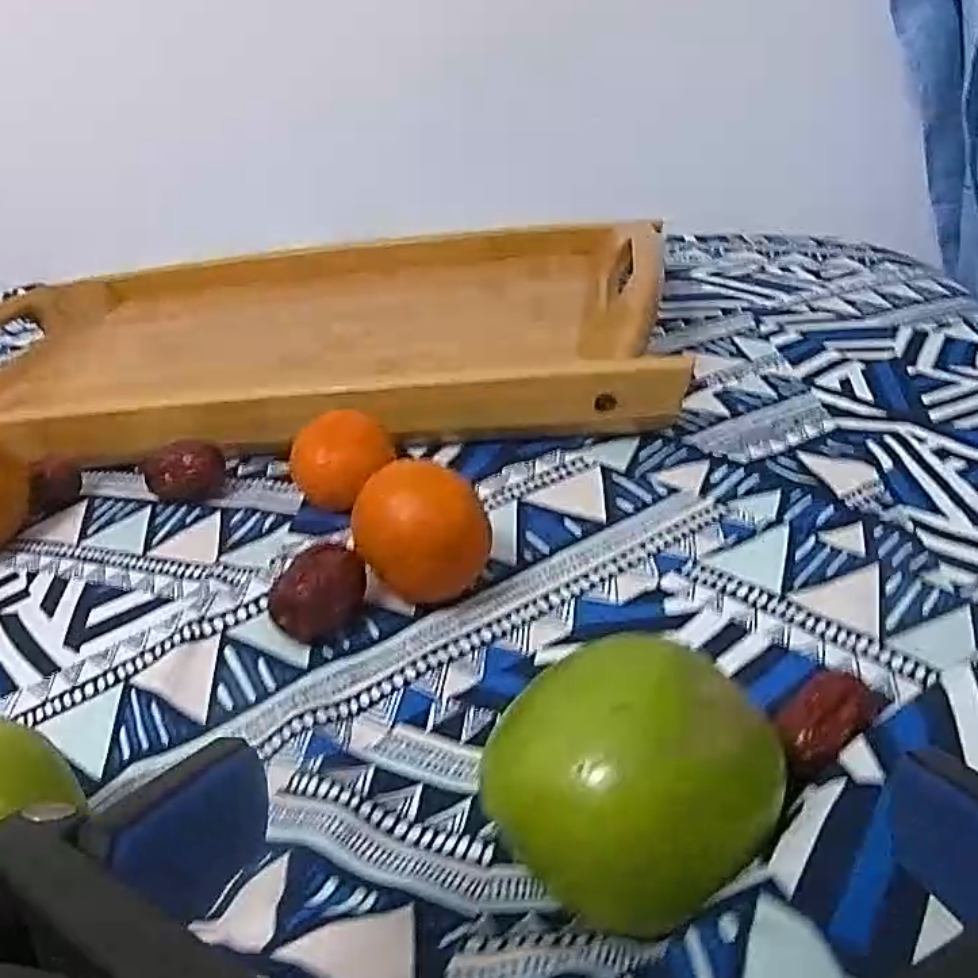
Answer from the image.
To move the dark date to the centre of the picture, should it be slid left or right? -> Left
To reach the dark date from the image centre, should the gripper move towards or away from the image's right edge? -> Towards
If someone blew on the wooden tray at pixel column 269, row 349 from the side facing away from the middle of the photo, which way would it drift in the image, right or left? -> Right
